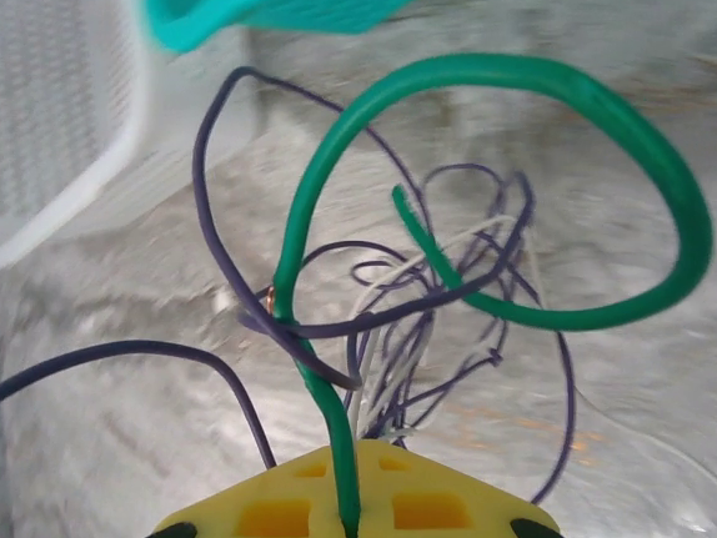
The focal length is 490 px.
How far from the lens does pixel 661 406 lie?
18.0cm

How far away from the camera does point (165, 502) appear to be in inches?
15.45

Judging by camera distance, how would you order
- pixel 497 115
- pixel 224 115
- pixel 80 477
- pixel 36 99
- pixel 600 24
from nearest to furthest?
1. pixel 600 24
2. pixel 497 115
3. pixel 224 115
4. pixel 36 99
5. pixel 80 477

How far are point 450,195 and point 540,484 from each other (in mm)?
135

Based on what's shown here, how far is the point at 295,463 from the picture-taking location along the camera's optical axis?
0.264ft

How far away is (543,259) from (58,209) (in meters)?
0.251

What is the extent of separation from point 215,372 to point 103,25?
338 mm

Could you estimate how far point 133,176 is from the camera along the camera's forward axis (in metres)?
0.282

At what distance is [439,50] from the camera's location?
23.7 cm

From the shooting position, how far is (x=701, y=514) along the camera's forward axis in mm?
173

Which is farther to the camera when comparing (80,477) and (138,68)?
(80,477)

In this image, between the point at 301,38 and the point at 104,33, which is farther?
the point at 104,33

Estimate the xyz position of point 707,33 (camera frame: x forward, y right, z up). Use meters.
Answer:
(0.173, 0.121, 0.082)

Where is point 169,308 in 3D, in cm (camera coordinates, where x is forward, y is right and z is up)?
(38.5, -15.1, -3.2)

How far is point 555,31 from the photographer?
20.4 centimetres

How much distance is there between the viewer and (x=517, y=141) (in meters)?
0.214

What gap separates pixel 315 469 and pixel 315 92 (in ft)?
0.816

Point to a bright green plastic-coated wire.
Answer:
[643, 157]
